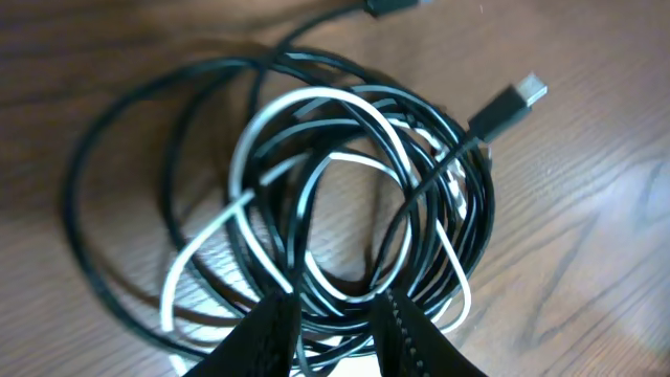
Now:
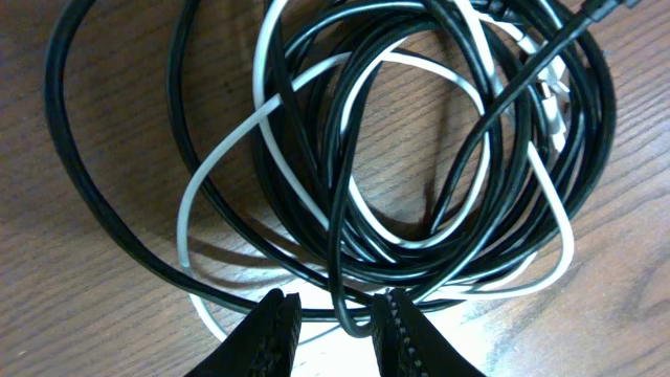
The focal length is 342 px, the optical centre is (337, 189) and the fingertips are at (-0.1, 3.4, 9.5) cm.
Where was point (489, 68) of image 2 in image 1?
[407, 166]
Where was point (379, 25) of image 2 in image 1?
[328, 134]
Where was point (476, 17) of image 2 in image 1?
[396, 130]
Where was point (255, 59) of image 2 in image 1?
[235, 164]
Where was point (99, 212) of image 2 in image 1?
[95, 287]
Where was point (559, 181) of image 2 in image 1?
[463, 245]
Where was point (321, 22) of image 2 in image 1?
[285, 134]
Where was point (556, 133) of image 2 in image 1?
[460, 206]
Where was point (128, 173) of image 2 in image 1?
[118, 253]
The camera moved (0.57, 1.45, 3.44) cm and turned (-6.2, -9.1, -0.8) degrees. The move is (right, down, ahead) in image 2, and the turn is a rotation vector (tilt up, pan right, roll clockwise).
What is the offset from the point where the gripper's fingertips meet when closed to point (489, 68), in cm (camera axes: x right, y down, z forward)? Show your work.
In image 1: (407, 166)
Lens distortion: small
Corrected for the turn = (407, 166) rotated by (6.2, 9.1, 0.8) degrees = (468, 128)
Parallax in y = 128 - 68 = 60 px
Pixels from centre = 128 - 189 = -61 px
Depth = (focal length * move down - pixels from centre * move ahead) / parallax = (342 * 1.45 - (-61) * 3.44) / 60 = (495.9 - (-209.84)) / 60 = 705.74 / 60 = 11.8 cm
Right of the camera = (x - centre x) * depth / focal length = (489 - 337) * 11.8 / 342 = 5.2 cm
Down from the camera = (y - centre y) * depth / focal length = (68 - 189) * 11.8 / 342 = -4.2 cm
From the fingertips = (right, down, depth) - fingertips = (5.2, -4.2, 11.8) - (-0.1, 3.4, 9.5) = (5.3, -7.6, 2.3) cm
Between the fingers? no
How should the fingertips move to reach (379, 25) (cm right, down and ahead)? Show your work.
In image 1: (328, 134)
Lens distortion: small
Corrected for the turn = (328, 134) rotated by (6.2, 9.1, 0.8) degrees = (384, 95)
Parallax in y = 95 - 25 = 70 px
Pixels from centre = 95 - 189 = -94 px
Depth = (focal length * move down - pixels from centre * move ahead) / parallax = (342 * 1.45 - (-94) * 3.44) / 70 = (495.9 - (-323.36)) / 70 = 819.26 / 70 = 11.7 cm
Right of the camera = (x - centre x) * depth / focal length = (379 - 337) * 11.7 / 342 = 1.4 cm
Down from the camera = (y - centre y) * depth / focal length = (25 - 189) * 11.7 / 342 = -5.6 cm
From the fingertips = (right, down, depth) - fingertips = (1.4, -5.6, 11.7) - (-0.1, 3.4, 9.5) = (1.5, -9.0, 2.2) cm
Between the fingers? no
